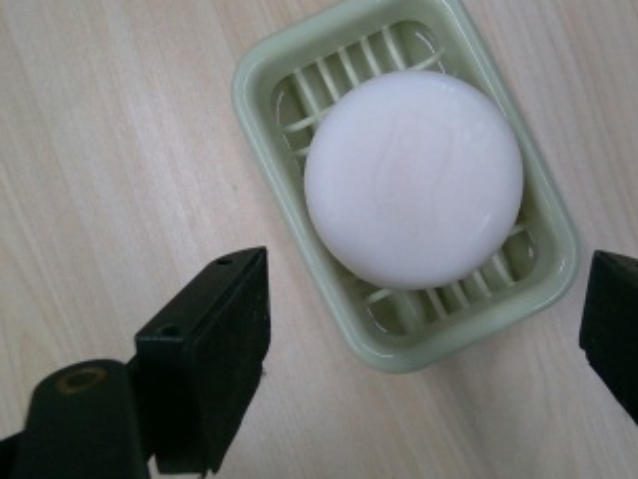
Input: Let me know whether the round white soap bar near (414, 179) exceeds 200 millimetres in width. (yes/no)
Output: No
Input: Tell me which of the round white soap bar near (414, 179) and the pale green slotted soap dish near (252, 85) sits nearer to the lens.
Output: The round white soap bar
